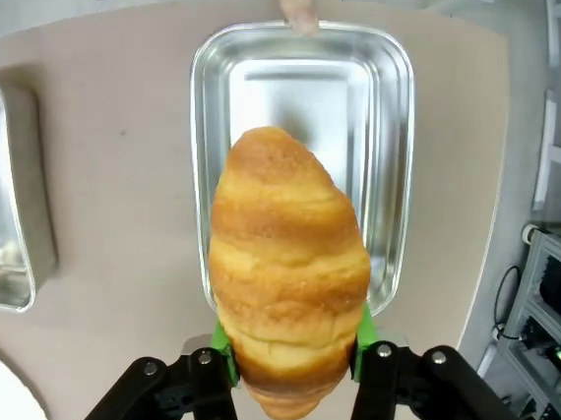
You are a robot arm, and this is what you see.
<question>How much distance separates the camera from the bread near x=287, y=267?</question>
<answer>10.1 centimeters</answer>
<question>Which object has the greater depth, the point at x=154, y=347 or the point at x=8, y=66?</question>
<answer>the point at x=154, y=347</answer>
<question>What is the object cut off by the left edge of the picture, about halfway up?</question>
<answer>A metal container</answer>
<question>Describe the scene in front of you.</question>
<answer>A golden-brown, croissant-like bread roll is held between green-tipped gripper fingers, above a brownish table. Beneath it is a rectangular metal tray, with a fingertip at the tray's far edge. Part of another metal container shows at the left, and some shelving or equipment with a cable is at the right.</answer>
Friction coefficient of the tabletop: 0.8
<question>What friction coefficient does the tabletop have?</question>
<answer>0.8</answer>
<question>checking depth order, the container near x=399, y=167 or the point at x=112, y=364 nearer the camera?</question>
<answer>the container near x=399, y=167</answer>
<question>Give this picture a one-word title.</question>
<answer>Pastry</answer>
